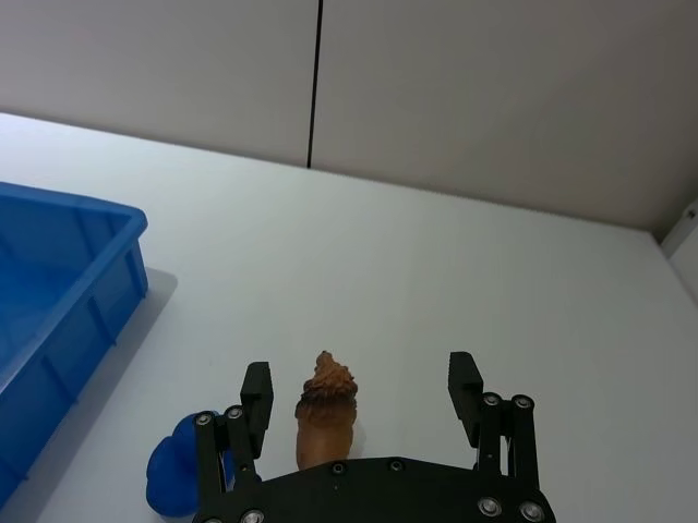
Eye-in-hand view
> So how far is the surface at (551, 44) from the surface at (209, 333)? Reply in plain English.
About 40.5 centimetres, straight-line.
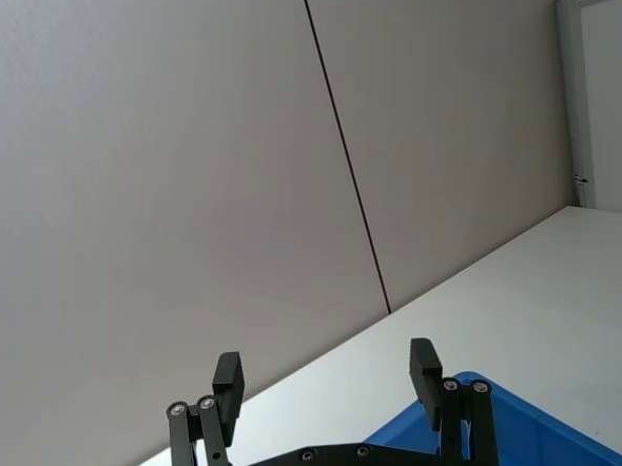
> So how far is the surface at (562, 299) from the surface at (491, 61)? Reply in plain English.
About 36.2 centimetres, straight-line.
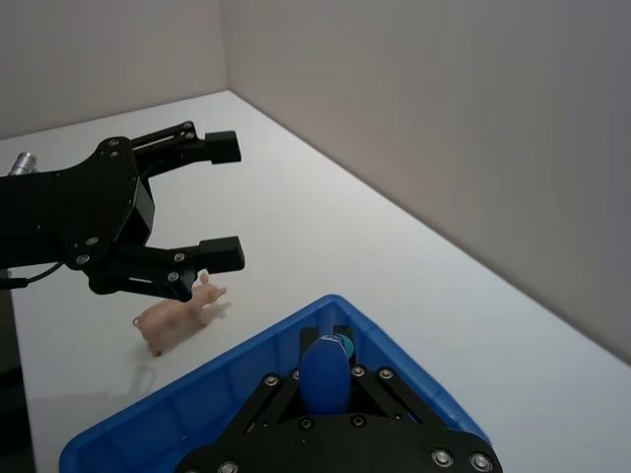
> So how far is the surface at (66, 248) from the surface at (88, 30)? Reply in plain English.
About 76.5 centimetres, straight-line.
